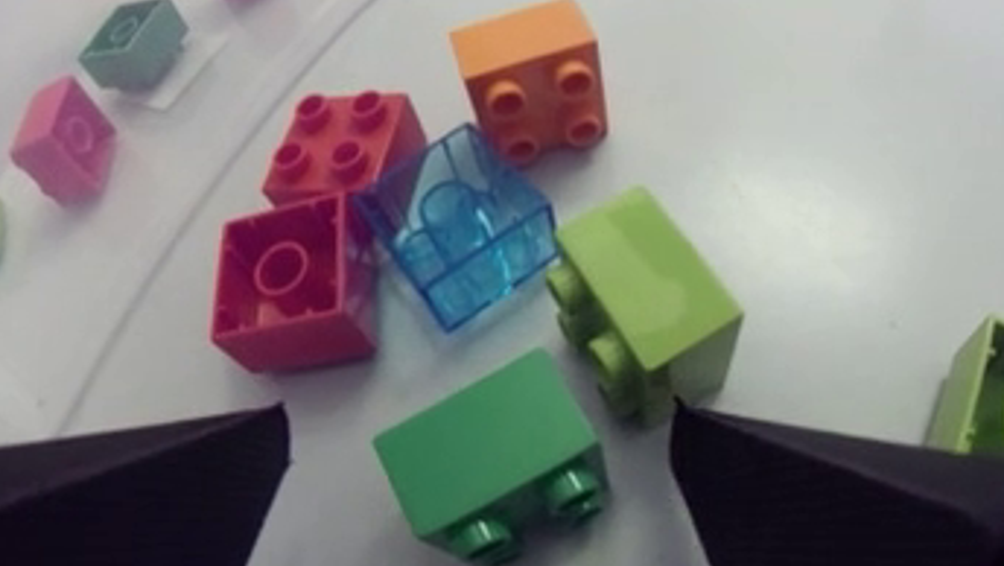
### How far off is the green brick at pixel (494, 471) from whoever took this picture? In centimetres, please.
about 10 cm

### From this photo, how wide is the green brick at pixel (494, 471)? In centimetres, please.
about 3 cm

